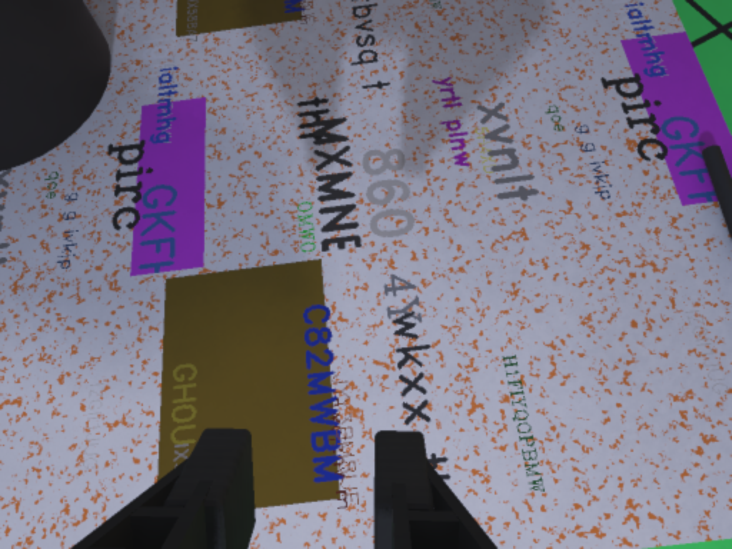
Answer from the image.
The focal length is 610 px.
Input: Does pixel (582, 528) sit beyond the 30 cm mark from the camera?
Output: No
Input: Pixel (398, 372) and pixel (488, 216): distance? Give it in cm. Leave out the unit.
Output: 6.2
Input: Can you tell how far pixel (32, 489) is from the camera? Give it in cm. Leave out the unit.
Output: 17.9
Input: What's the depth to pixel (72, 306)? Give it in cm. Leave out the unit.
Output: 20.3
Input: Based on this photo, what's the distance between pixel (575, 372) and pixel (170, 125)? Give it in cm. Leave out the unit.
Output: 16.9
Input: the depth at pixel (488, 216)? Give it in cm. Leave out the unit.
Output: 20.4
